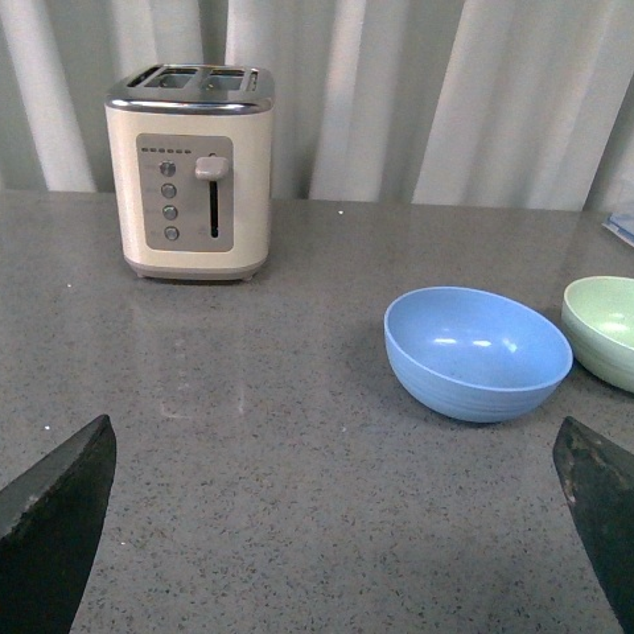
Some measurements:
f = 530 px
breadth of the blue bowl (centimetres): 12.6
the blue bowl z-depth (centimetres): 43.9
